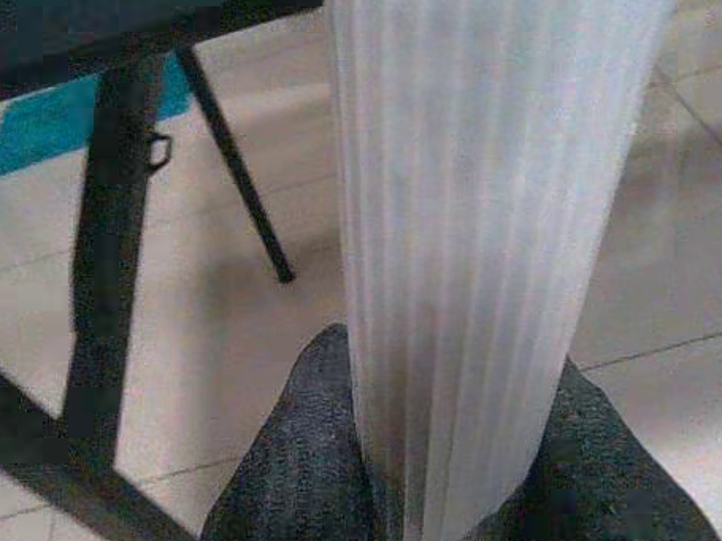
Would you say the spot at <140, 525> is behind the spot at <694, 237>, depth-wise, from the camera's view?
no
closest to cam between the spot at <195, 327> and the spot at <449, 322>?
spot at <449, 322>
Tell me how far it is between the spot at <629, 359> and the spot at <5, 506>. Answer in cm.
88.9
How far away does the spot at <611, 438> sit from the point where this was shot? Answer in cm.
6.6
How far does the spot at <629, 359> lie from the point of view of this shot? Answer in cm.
81.7
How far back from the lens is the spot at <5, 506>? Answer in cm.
90.3
